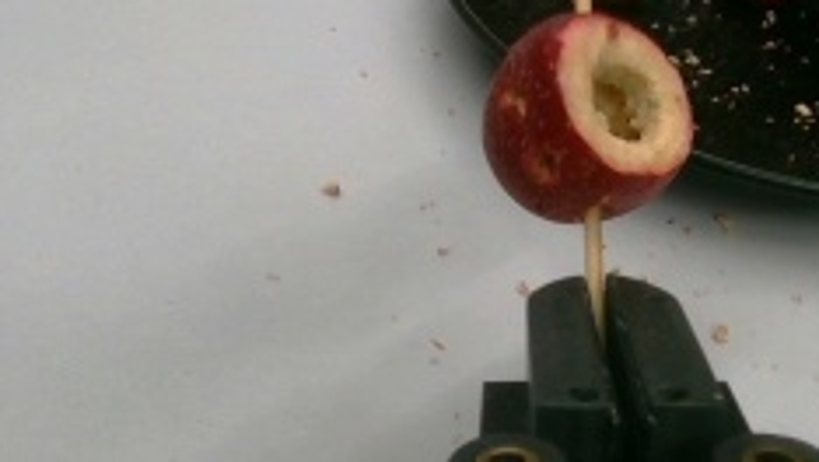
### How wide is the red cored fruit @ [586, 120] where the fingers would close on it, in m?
Maybe 0.025 m.

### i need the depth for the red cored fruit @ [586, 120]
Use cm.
Its depth is about 8.6 cm.

